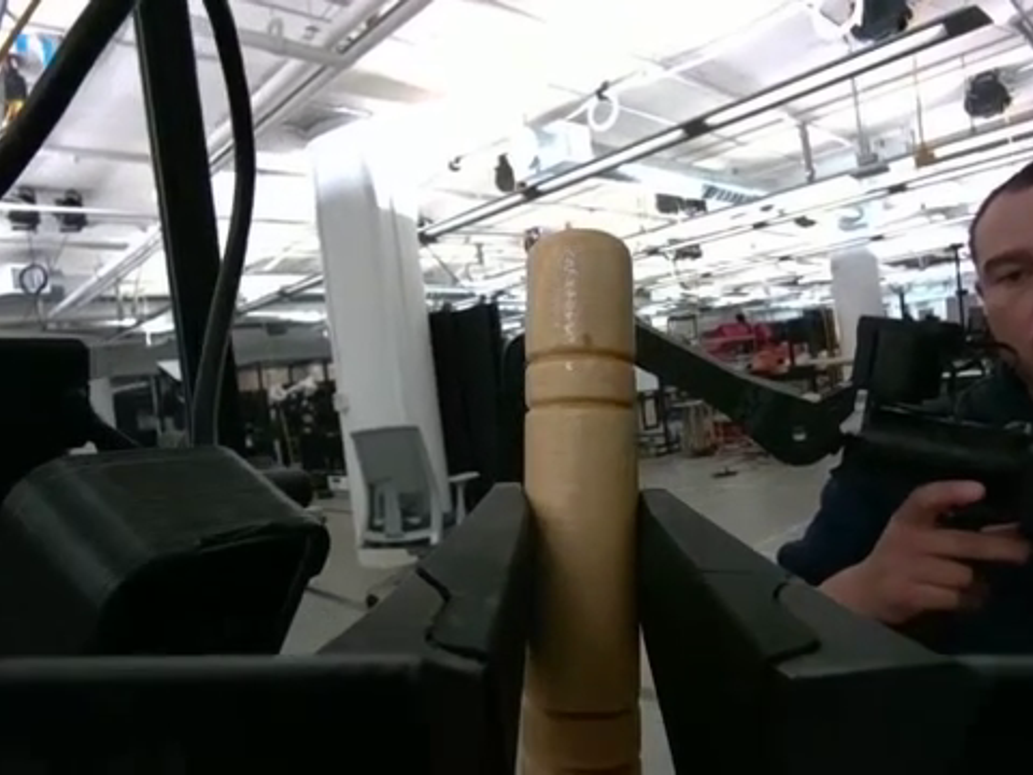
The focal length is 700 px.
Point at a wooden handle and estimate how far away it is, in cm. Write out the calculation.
Position in the image: (582, 711)
Edge pixels: (530, 502), (635, 502)
Apparent span = 635 - 530 = 105 px
True span ≈ 1.5 cm
Distance from the camera = focal length · true span / apparent span = 700 · 1.5 / 105 = 10.0 cm
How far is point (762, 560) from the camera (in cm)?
7.9
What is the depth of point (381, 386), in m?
3.738
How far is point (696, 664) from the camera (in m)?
0.075
